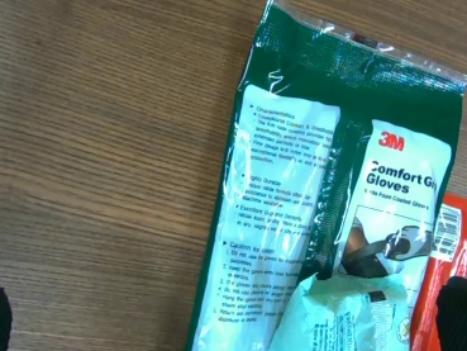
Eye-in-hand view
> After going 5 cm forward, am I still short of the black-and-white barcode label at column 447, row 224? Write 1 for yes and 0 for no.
1
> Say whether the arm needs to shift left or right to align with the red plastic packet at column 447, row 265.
right
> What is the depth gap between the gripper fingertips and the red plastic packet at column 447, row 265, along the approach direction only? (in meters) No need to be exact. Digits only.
0.12
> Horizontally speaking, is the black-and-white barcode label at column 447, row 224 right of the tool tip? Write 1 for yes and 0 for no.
1
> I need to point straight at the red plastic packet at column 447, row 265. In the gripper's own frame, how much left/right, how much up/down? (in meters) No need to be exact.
right by 0.13, down by 0.09
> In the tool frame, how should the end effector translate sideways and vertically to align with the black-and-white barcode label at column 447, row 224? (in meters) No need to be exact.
right by 0.13, down by 0.07
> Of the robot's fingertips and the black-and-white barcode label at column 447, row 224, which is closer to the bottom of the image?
the robot's fingertips
